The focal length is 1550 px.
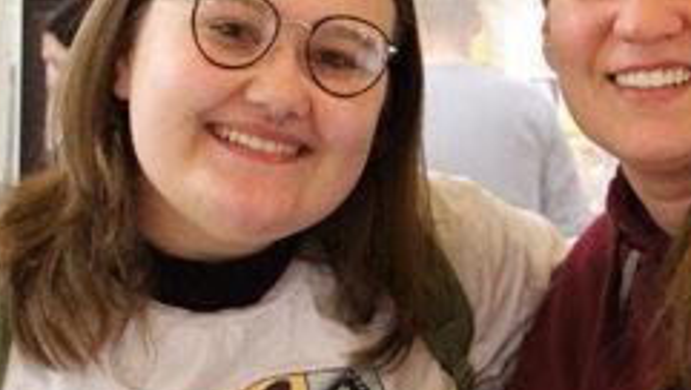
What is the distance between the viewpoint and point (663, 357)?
49.0 inches

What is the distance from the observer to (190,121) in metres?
1.29

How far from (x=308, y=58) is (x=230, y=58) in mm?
65

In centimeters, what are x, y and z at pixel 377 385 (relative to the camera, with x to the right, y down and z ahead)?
(3, 17, 139)

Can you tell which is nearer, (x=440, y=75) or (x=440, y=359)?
(x=440, y=359)

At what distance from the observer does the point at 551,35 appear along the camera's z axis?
1347 mm

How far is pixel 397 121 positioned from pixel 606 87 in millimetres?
241

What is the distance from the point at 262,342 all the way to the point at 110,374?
0.44 feet

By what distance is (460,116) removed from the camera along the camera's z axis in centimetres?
332

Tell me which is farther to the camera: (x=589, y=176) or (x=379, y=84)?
(x=589, y=176)

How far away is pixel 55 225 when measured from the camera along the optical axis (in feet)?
4.54

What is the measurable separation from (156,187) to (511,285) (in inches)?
15.6

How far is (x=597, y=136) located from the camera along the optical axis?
1333 millimetres

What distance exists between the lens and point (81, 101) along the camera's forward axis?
1.37m

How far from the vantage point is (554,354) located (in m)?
1.43

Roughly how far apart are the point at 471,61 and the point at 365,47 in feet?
7.03

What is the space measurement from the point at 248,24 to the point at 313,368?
1.01 feet

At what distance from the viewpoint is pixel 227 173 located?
4.20ft

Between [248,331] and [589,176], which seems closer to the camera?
[248,331]

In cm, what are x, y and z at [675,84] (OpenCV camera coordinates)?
(27, -9, 126)

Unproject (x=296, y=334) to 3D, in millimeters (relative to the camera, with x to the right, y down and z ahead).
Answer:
(-43, 124, 1389)
